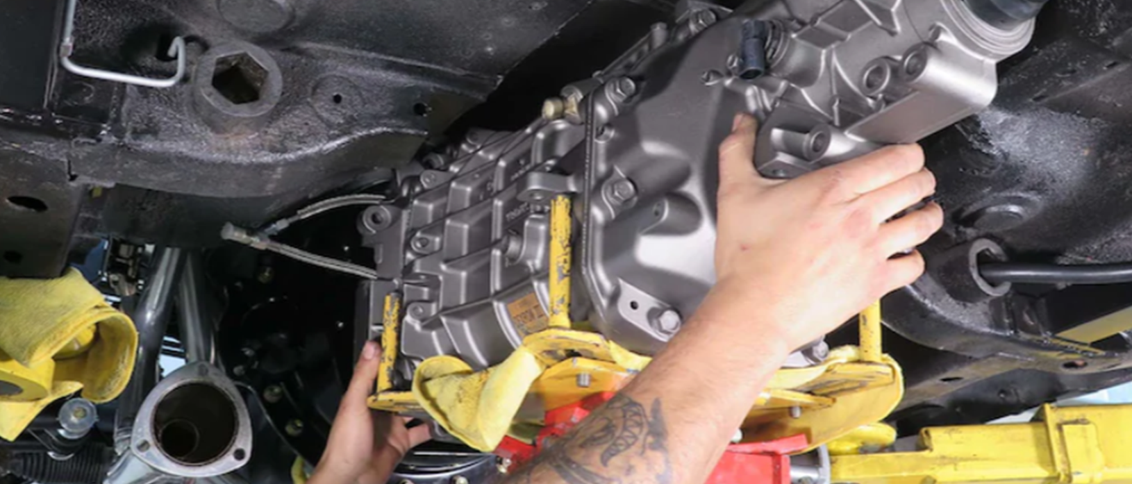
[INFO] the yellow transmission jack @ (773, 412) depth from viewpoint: 149.9 centimeters
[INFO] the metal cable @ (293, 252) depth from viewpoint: 161.2 centimeters
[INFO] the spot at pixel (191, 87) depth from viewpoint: 135.2 centimeters
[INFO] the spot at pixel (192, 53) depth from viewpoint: 135.0 centimeters
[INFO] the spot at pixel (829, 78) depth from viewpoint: 125.0 centimeters
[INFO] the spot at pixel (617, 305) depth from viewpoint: 129.6 centimeters
